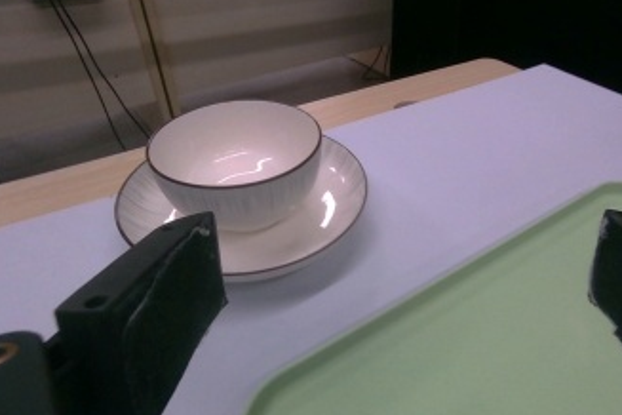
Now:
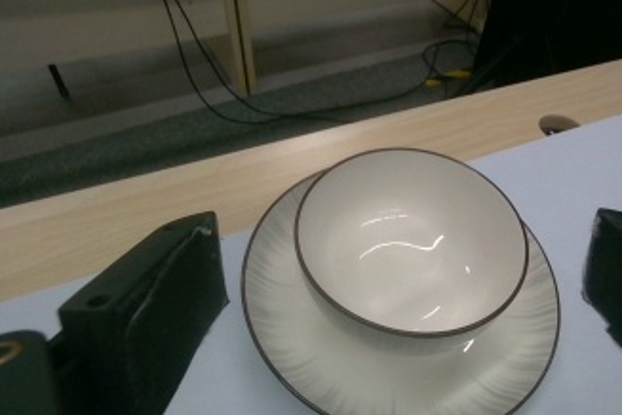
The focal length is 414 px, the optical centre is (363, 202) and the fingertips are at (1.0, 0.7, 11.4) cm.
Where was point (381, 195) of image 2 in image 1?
[221, 137]
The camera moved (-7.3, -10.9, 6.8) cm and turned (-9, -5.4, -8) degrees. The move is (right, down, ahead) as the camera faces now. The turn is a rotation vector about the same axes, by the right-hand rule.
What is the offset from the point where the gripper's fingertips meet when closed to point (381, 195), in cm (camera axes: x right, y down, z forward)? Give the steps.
Same point in image 1: (221, 137)
Lens distortion: small
Corrected for the turn = (221, 137) rotated by (9, 5.4, 8) degrees = (273, 54)
Disparity in y = 54 − 195 = -141 px
Pixels from centre = 54 − 202 = -148 px
Depth = (focal length × move down − pixels from centre × move ahead) / disparity = (414 × (-10.9) − (-148) × 6.8) / (-141) = (-4512.6 − (-1006.4)) / (-141) = -3506.2 / (-141) = 24.9 cm
Right of the camera = (x − centre x) × depth / focal length = (381 − 363) × 24.9 / 414 = 1.1 cm
Down from the camera = (y − centre y) × depth / focal length = (195 − 202) × 24.9 / 414 = -0.4 cm
Offset = (right, down, depth) − fingertips = (1.1, -0.4, 24.9) − (1.0, 0.7, 11.4) = (0.1, -1.1, 13.5) cm
Would closing now pinch that exact spot? no
